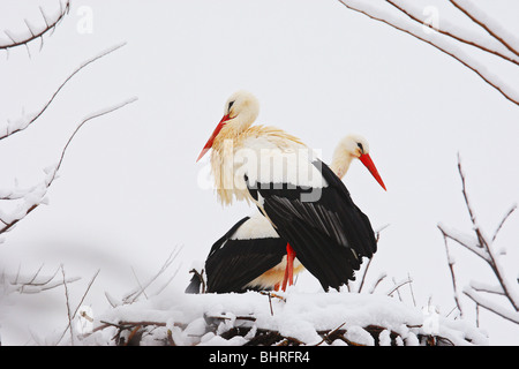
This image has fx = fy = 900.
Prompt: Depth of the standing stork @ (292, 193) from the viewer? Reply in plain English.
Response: The standing stork @ (292, 193) sits about 9.9 feet away.

